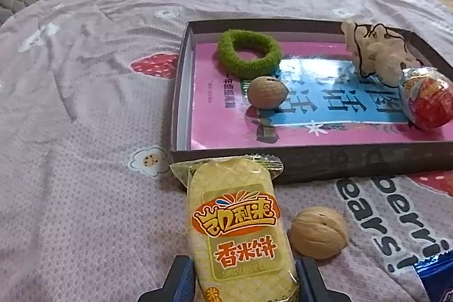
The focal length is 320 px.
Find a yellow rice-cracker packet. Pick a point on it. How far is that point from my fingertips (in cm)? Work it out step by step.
Where the fingertips would meet: pixel (246, 265), depth ≈ 13.1 cm
Yellow rice-cracker packet: pixel (239, 246), depth ≈ 12.4 cm
Ahead = object depth − fingertip depth = 12.4 − 13.1 = -0.7 cm
Right of the fingertips ≈ -0.3 cm
Down from the fingertips ≈ -0.9 cm
Distance = √(ahead² + right² + down²) = √((-0.7)² + (-0.3)² + (-0.9)²) = 1.2 cm
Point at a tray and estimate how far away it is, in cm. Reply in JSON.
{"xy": [341, 123], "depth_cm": 27.3}
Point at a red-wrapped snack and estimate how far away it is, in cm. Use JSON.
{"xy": [431, 100], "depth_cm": 24.3}
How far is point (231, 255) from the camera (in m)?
0.122
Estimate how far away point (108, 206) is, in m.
0.206
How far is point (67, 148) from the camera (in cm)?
24.3
